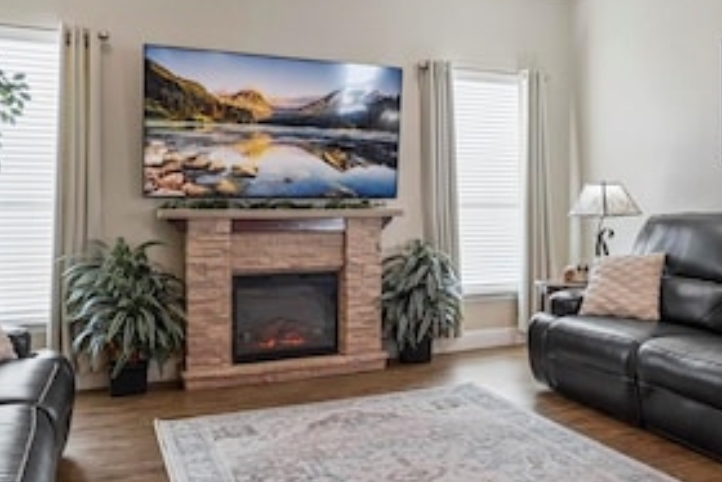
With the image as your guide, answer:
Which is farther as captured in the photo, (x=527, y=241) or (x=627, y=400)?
(x=527, y=241)

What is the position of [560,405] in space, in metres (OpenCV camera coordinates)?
(1.19, 0.98, 4.48)

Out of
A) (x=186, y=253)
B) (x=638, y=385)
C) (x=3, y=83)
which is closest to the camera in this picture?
(x=638, y=385)

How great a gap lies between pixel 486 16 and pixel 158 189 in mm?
2910

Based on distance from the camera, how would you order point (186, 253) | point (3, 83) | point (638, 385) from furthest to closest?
point (186, 253)
point (3, 83)
point (638, 385)

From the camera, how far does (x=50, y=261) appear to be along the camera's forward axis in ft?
18.0

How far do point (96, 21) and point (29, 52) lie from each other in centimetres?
44

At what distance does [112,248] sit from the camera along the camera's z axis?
5506mm

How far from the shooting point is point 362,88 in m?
5.92

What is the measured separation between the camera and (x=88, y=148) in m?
5.42

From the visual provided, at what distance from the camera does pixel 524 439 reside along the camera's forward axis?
3.87 m

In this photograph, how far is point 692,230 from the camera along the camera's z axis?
4.52 metres

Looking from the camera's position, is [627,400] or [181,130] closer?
[627,400]

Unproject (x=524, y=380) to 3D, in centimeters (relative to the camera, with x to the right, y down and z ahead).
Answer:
(112, 94, 517)

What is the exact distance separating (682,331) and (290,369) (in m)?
2.76

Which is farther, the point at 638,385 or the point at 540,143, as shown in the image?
the point at 540,143

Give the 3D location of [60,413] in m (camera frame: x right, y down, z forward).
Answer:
(-1.16, 0.68, 3.48)

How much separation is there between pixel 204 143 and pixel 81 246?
3.30 ft

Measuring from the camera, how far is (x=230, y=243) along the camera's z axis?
18.1 feet

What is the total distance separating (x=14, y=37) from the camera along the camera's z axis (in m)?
5.39

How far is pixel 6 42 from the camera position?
5.40 m

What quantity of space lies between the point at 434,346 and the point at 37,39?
3.49m

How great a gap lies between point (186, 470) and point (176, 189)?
231 centimetres
